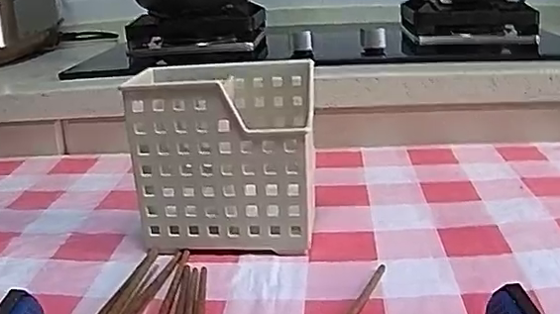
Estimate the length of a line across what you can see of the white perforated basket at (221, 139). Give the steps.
Actual span ≈ 14.4 cm
Opposite edges: (132, 156), (312, 156)
Span in pixels = 312 - 132 = 180 px
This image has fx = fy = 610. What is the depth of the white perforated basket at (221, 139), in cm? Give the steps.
Depth = focal length · actual span / span in pixels = 610 · 14.4 / 180 = 48.8 cm
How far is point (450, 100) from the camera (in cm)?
72.5
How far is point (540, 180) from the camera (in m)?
0.61
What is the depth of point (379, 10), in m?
1.27
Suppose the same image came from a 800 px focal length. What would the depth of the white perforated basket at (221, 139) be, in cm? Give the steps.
Depth = focal length · actual span / span in pixels = 800 · 14.4 / 180 = 64.0 cm
